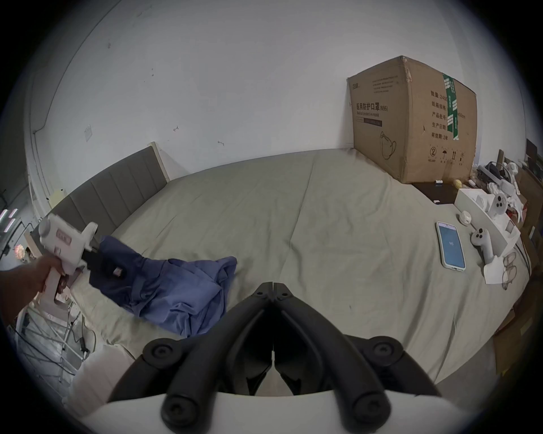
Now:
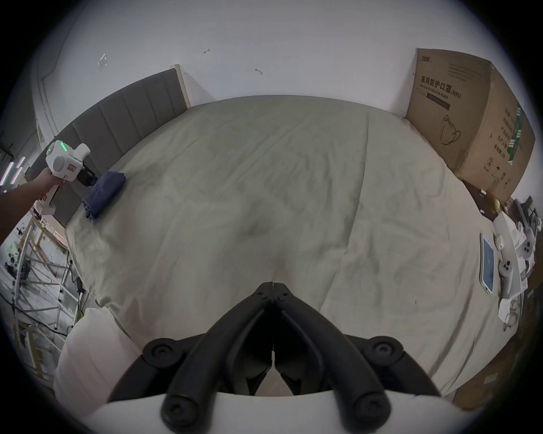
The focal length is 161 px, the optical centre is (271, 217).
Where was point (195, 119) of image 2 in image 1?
[174, 193]
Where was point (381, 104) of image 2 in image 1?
[328, 144]
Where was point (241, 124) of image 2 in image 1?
[209, 197]
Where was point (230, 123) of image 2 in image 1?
[201, 197]
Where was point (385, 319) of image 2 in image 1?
hidden
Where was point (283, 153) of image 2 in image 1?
[237, 219]
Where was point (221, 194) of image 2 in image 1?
[195, 257]
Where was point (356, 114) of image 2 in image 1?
[304, 163]
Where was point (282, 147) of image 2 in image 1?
[238, 214]
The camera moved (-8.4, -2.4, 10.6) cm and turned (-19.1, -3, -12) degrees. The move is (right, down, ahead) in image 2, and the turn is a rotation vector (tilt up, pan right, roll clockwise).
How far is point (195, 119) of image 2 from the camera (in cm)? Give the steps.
Same point in image 1: (174, 193)
Lens distortion: too large to triangulate
Depth ~ 64.0 cm
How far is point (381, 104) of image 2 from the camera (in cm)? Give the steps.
Same point in image 1: (328, 144)
Lens distortion: too large to triangulate
Depth ~ 65.3 cm
